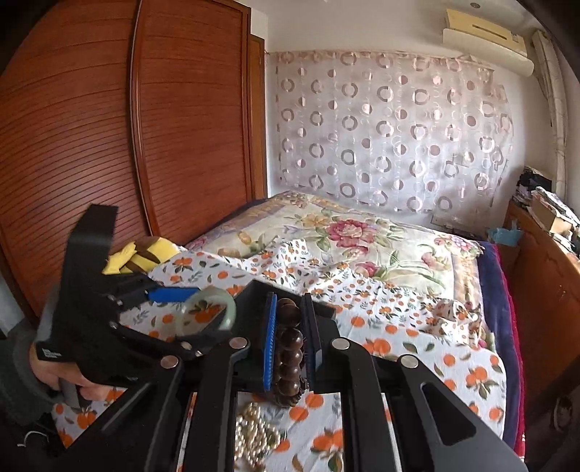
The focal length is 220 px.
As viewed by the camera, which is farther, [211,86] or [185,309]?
[211,86]

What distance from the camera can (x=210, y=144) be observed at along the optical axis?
1.030 m

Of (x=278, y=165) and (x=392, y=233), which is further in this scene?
(x=278, y=165)

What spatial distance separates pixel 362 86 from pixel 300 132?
0.762 meters

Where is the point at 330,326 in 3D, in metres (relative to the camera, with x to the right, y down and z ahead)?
(0.018, 0.036, 0.092)

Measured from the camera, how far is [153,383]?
0.053 metres

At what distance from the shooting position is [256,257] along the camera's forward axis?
0.800 meters

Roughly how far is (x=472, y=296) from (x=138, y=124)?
150.1 cm

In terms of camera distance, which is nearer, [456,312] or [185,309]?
[185,309]

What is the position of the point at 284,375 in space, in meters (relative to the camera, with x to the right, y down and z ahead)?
(-0.002, 0.080, 0.121)

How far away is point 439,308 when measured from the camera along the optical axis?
61.5 cm

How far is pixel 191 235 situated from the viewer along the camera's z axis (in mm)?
1086

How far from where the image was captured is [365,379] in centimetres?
5.8

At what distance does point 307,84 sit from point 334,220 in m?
1.445

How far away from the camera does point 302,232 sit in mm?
1123

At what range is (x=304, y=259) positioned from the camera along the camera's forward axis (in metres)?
0.917

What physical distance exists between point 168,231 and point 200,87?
0.730 meters
